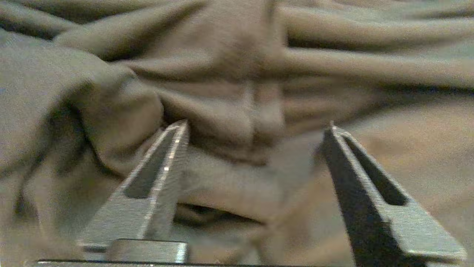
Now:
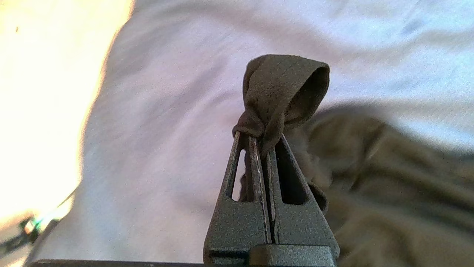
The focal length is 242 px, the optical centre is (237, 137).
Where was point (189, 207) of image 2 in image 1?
out of view
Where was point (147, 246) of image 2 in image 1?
out of view
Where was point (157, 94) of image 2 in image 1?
out of view
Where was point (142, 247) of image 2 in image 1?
out of view
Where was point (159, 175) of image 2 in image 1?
out of view
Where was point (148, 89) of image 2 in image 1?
out of view
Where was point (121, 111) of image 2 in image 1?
out of view
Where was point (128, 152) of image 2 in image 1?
out of view
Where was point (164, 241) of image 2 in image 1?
out of view
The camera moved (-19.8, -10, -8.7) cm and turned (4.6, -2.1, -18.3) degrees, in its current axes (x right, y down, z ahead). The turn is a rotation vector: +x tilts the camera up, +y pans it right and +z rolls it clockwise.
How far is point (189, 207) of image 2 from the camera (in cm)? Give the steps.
Same point in image 1: out of view, so can't triangulate
Depth by eye: about 18.7 cm
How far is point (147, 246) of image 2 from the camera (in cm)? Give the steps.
Same point in image 1: out of view, so can't triangulate
Depth by eye: about 18.6 cm
